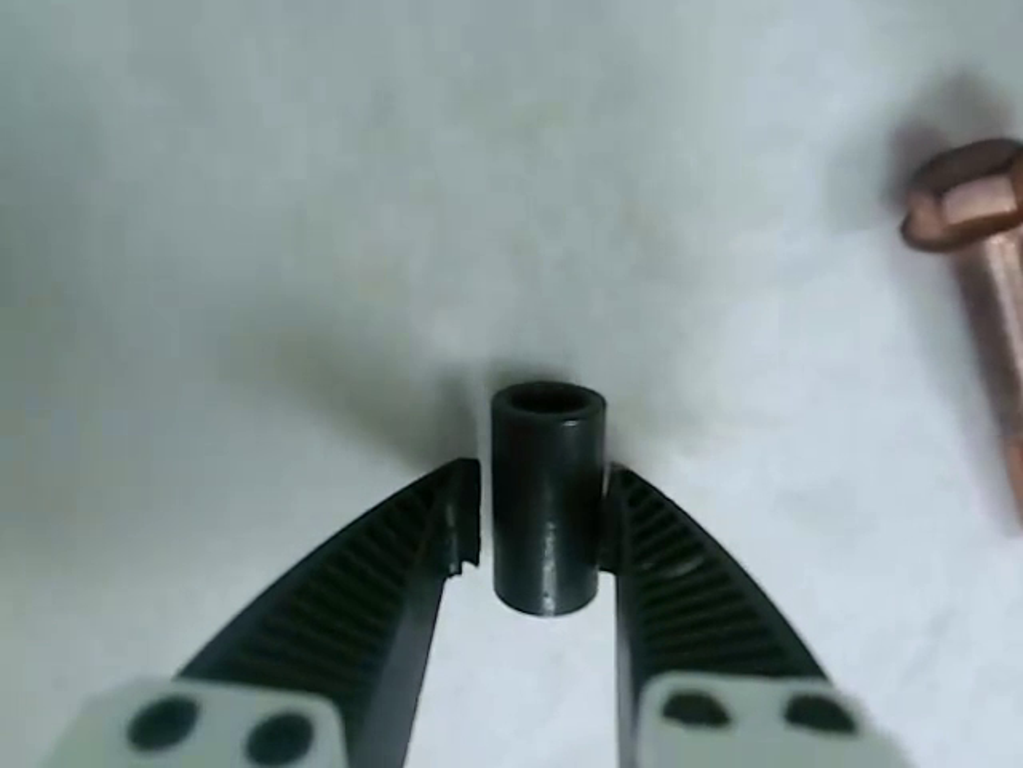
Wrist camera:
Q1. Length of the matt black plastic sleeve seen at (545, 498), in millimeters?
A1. 40 mm.

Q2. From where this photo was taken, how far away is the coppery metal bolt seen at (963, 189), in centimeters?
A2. Close to 9.8 cm.

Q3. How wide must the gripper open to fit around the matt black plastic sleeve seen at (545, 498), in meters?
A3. 0.018 m

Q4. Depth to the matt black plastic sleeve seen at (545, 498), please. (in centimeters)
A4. The camera is 11.3 cm from the matt black plastic sleeve seen at (545, 498).

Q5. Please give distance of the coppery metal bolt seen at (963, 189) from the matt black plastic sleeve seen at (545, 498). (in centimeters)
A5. About 7.3 cm.

